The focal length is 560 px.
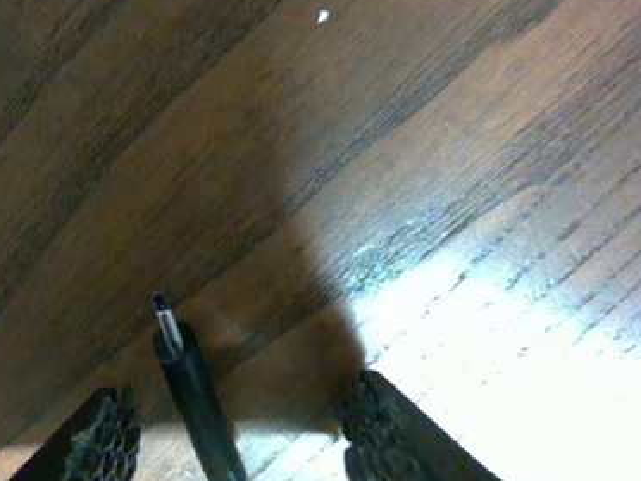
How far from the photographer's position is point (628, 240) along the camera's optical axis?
0.10 metres

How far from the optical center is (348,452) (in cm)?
7.9

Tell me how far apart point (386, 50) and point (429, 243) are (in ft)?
0.10

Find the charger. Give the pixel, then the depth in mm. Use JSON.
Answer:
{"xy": [185, 374], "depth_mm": 90}

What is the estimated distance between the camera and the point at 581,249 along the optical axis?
0.10 meters

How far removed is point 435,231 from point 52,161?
0.06 meters

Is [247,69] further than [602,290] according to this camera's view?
No

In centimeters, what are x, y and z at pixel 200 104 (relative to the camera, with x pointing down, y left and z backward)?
(-2.0, 1.8, -8.1)

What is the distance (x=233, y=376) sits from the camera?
0.313 ft

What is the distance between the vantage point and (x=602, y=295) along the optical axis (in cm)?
10.3

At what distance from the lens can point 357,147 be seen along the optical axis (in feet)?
0.29

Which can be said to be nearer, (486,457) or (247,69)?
(247,69)

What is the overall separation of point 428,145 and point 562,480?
70 mm

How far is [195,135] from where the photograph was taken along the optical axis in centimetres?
8.2

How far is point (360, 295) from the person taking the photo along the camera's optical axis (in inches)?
3.75

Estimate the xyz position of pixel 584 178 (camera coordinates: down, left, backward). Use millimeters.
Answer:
(-10, -41, -96)

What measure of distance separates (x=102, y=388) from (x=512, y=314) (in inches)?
2.77
